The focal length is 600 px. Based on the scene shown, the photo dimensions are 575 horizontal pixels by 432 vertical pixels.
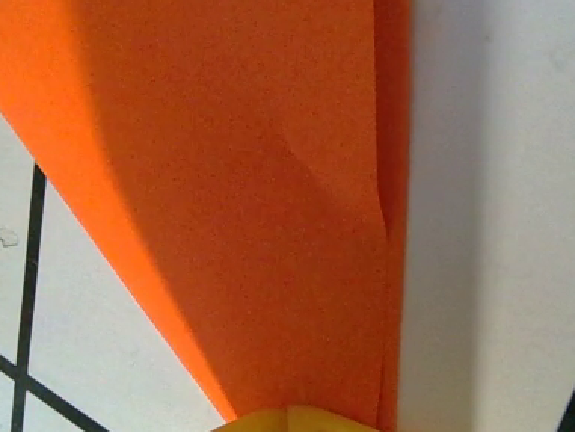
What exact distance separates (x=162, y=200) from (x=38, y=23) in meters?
0.038

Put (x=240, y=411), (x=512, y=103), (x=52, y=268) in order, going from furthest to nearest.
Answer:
(x=52, y=268)
(x=240, y=411)
(x=512, y=103)

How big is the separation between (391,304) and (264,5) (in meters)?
0.043

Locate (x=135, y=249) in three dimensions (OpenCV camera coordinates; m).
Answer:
(-0.025, 0.006, 0.099)

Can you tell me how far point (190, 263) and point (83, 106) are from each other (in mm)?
32

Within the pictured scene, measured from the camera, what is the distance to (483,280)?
0.247ft

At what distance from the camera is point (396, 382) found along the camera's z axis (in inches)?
3.28

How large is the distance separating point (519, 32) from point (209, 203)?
0.155 feet

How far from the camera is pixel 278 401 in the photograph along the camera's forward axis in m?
0.090

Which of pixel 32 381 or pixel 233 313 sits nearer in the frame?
pixel 233 313

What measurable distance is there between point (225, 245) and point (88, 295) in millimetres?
40

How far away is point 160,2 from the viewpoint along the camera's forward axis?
0.085 metres

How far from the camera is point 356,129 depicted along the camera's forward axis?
7.5cm

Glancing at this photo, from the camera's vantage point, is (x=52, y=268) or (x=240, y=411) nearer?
(x=240, y=411)

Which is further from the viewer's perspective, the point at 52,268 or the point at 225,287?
the point at 52,268

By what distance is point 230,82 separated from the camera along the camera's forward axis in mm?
82

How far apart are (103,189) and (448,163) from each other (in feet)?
0.187

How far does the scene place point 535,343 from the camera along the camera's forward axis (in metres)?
0.073

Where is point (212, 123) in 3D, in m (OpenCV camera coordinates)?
(-0.011, -0.013, 0.085)

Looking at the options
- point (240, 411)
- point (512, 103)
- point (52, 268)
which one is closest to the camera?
point (512, 103)

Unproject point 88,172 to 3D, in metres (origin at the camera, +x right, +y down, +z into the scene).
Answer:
(-0.034, -0.007, 0.101)

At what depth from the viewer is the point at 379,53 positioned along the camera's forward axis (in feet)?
0.239

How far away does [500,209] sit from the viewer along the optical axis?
0.239ft
